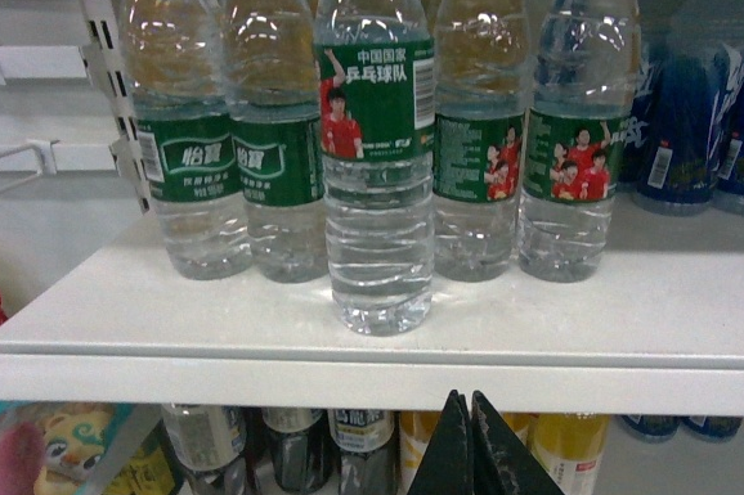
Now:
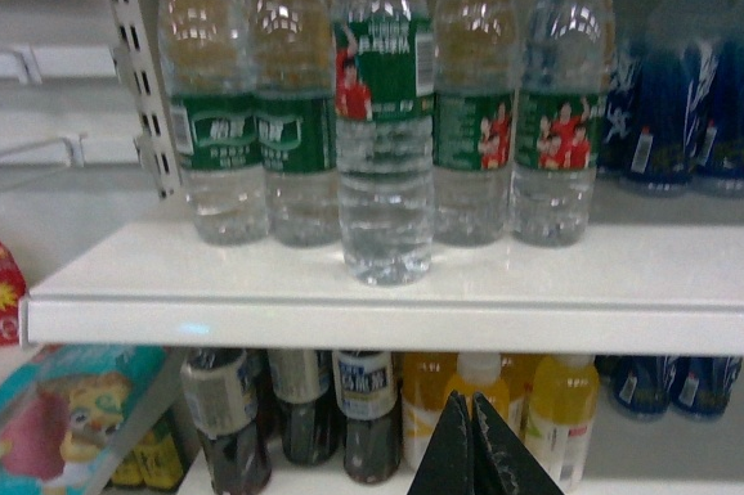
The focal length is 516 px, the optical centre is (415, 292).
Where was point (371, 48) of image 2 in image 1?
[361, 76]
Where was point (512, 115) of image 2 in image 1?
[523, 138]
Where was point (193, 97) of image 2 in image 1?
[161, 119]
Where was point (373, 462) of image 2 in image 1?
[370, 493]
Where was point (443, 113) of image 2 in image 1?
[445, 137]
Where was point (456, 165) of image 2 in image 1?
[459, 195]
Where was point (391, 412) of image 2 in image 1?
[388, 443]
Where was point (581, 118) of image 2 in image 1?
[601, 145]
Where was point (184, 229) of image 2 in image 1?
[159, 258]
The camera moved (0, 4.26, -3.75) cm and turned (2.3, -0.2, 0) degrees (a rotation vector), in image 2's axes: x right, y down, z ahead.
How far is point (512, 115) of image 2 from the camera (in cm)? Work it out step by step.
Match in image 1: (523, 138)
Lens distortion: small
Without the rotation = (523, 138) rotated by (-2.3, 0.2, 0) degrees = (524, 160)
Shift in y = 160 − 115 = 45 px
Pixels from centre = 160 − 292 = -132 px
Depth = (focal length × move down − pixels from centre × move ahead) ÷ shift = (516 × 4.26 − (-132) × (-3.75)) ÷ 45 = (2198.16 − 495) ÷ 45 = 1703.16 ÷ 45 = 37.8 cm
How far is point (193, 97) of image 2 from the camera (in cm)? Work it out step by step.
Match in image 1: (161, 119)
Lens distortion: small
Without the rotation = (161, 119) rotated by (-2.3, 0.2, 0) degrees = (166, 142)
Shift in y = 142 − 97 = 45 px
Pixels from centre = 142 − 292 = -150 px
Depth = (focal length × move down − pixels from centre × move ahead) ÷ shift = (516 × 4.26 − (-150) × (-3.75)) ÷ 45 = (2198.16 − 562.5) ÷ 45 = 1635.66 ÷ 45 = 36.3 cm
